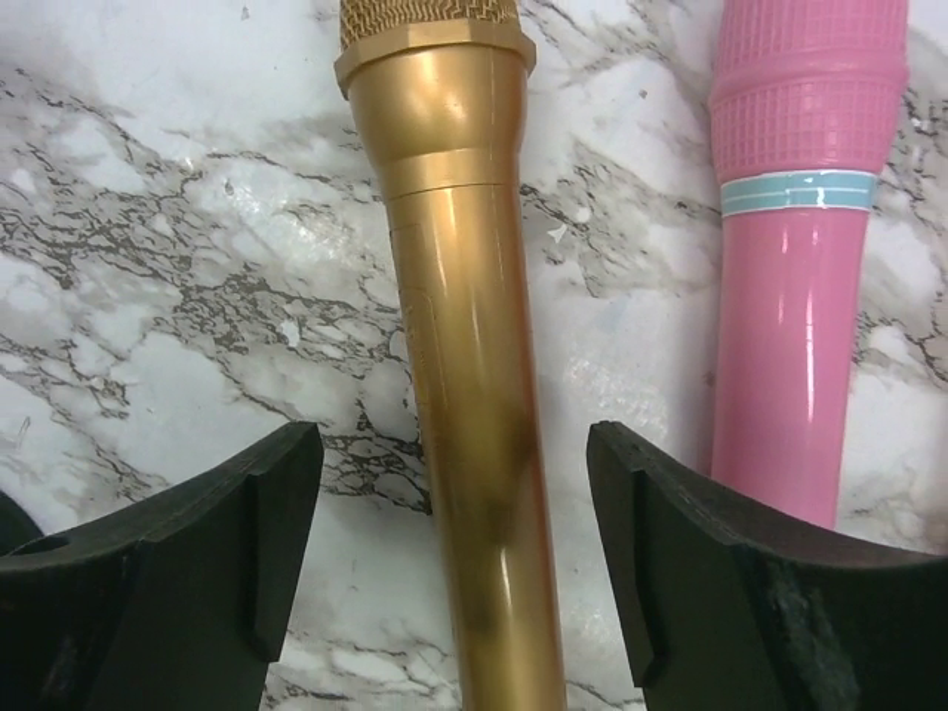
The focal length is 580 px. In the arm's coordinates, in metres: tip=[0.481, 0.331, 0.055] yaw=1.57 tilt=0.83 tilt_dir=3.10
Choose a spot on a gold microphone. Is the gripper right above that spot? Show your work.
Gold microphone: pixel (471, 385)
Going straight down, the gripper lands at: (454, 435)
Offset right in the image ≈ 0.004 m
Offset up in the image ≈ 0.013 m
Image right, in the arm's axes = (cos(yaw), sin(yaw)) = (cos(1.57), sin(1.57)) = (0.001, 1.000)
Image up, in the arm's axes = (-sin(yaw), cos(yaw)) = (-1.000, 0.001)
Move = offset right × image right + offset up × image up = 0.004 × (0.001, 1.000) + 0.013 × (-1.000, 0.001) = (-0.013, 0.004) m
Target = tip + move = (0.481, 0.331) + (-0.013, 0.004) = (0.468, 0.335) m
Length of the move = √((-0.013)² + 0.004²) = 0.014 m
Lined up (within 0.02 m)? 0.014 < 0.02, so yes
